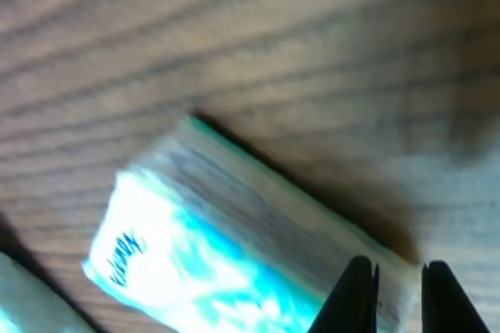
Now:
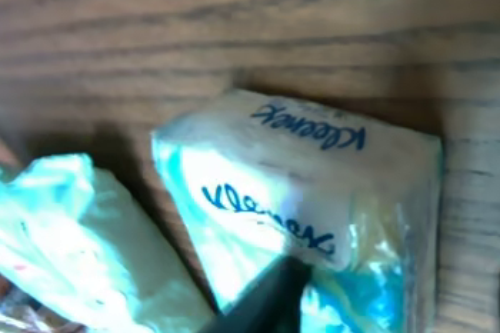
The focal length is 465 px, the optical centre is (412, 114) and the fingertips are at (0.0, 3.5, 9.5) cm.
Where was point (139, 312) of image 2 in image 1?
out of view
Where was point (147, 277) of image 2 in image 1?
[37, 328]
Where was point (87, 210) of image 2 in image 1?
out of view
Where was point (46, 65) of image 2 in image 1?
out of view
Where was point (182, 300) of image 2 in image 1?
out of view
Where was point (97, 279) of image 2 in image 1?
out of view
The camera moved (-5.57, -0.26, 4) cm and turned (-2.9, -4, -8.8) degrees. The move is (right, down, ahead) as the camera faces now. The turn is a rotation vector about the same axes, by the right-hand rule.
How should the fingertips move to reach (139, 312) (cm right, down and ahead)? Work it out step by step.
Match in image 1: out of view, so can't triangulate
Estimated depth ≈ 15.1 cm
Right of the camera ≈ -9.0 cm
Down from the camera ≈ 6.5 cm
Offset = (right, down, depth) - fingertips = (-9.0, 6.5, 15.1) - (0.0, 3.5, 9.5) = (-9.0, 3.0, 5.6) cm
If I closed now, would that point be between the fingertips? no
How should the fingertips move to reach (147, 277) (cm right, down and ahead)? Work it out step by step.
Match in image 1: (37, 328)
Lens distortion: small
Without the rotation = (37, 328) rotated by (2.9, 4, 8.8) degrees = (70, 237)
Disparity in x = 70 - 147 = -77 px
Pixels from centre = 70 - 412 = -342 px
Depth = (focal length * move right - pixels from centre * move ahead) / disparity = (465 * (-5.57) - (-342) * 4) / (-77) = (-2590.05 - (-1368)) / (-77) = -1222.05 / (-77) = 15.9 cm
Right of the camera = (x - centre x) * depth / focal length = (147 - 412) * 15.9 / 465 = -9.1 cm
Down from the camera = (y - centre y) * depth / focal length = (277 - 114) * 15.9 / 465 = 5.6 cm
Offset = (right, down, depth) - fingertips = (-9.1, 5.6, 15.9) - (0.0, 3.5, 9.5) = (-9.1, 2.1, 6.4) cm
If I closed now, would that point be between the fingertips? no
